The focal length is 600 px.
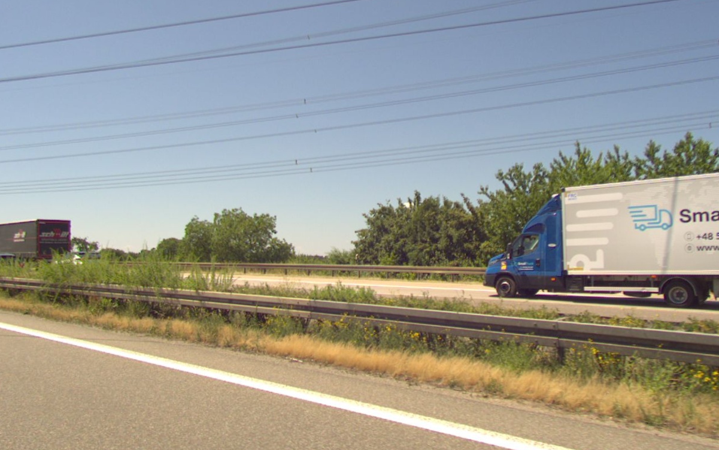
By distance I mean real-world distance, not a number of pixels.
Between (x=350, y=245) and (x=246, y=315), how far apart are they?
27375 mm

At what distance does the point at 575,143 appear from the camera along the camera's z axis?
33357mm

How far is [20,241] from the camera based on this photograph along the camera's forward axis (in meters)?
46.9

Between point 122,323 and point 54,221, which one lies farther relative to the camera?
point 54,221

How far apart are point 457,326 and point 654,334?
2.32 metres

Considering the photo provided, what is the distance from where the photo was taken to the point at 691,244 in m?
16.0

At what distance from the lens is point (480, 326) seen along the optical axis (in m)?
7.46

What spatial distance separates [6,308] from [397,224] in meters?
23.5

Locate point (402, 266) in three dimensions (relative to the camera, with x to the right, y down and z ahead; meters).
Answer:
(2.49, 2.37, 34.72)

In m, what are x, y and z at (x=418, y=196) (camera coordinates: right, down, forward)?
(3.52, -1.62, 35.91)

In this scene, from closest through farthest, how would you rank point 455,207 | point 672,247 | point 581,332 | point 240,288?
point 581,332, point 240,288, point 672,247, point 455,207

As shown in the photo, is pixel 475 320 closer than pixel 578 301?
Yes

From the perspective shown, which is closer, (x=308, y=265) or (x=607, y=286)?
(x=607, y=286)

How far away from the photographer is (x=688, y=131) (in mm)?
30352

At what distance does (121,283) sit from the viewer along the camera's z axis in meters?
13.4

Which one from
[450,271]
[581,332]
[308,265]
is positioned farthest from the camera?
[308,265]

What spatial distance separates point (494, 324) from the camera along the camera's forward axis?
736 cm

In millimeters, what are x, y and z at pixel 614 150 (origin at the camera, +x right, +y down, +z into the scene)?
(13719, -3882, 32709)

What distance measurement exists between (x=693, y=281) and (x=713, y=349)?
40.4 ft

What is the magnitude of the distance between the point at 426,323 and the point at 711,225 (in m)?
11.3

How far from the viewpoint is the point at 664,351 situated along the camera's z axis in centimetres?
607

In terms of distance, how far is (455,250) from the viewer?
109 feet

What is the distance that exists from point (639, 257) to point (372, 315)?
11.2 metres
